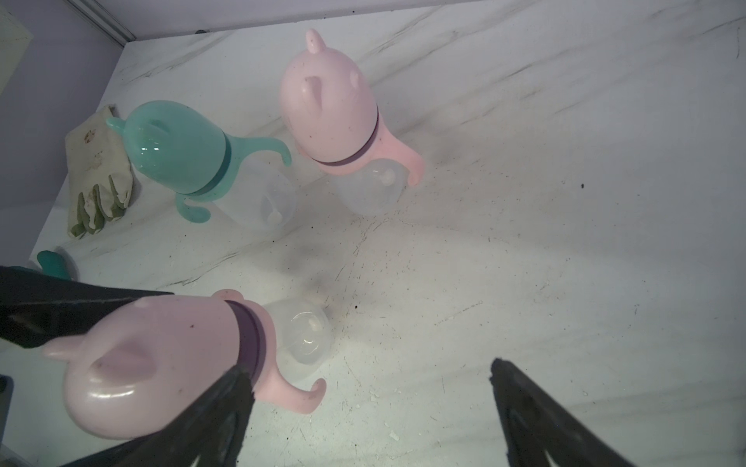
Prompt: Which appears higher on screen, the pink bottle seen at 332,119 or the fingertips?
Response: The pink bottle seen at 332,119

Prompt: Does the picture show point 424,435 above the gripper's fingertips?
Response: No

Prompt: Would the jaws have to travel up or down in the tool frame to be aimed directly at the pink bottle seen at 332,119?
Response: Up

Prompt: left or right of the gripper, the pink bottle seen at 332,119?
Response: Left

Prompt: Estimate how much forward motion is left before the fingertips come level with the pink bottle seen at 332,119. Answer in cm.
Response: 11.9cm

